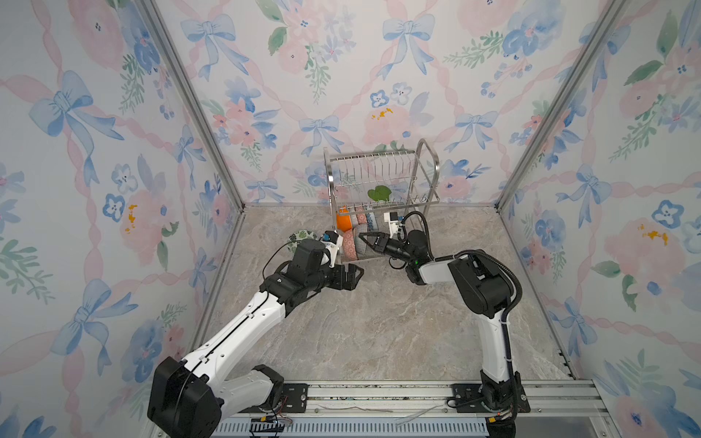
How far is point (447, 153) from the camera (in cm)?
106.8
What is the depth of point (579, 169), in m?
0.842
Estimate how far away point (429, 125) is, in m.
0.986
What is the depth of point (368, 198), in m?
0.875
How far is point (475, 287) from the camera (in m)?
0.582
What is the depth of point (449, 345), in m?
0.852
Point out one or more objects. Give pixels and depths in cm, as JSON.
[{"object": "white bowl orange outside", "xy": [344, 224], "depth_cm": 100.9}, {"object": "green leaf pattern bowl", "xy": [294, 238], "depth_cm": 106.0}, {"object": "green leaf-shaped dish", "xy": [380, 192], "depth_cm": 88.2}, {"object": "aluminium base rail", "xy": [558, 400], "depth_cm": 76.9}]
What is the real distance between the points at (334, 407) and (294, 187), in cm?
84.5
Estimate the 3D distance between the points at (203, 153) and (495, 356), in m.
1.104
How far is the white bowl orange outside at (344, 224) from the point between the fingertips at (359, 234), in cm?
10.5
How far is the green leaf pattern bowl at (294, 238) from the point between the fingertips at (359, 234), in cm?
28.6
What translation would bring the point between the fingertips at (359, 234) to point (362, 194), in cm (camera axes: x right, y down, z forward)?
0.9, -13.0, -4.5
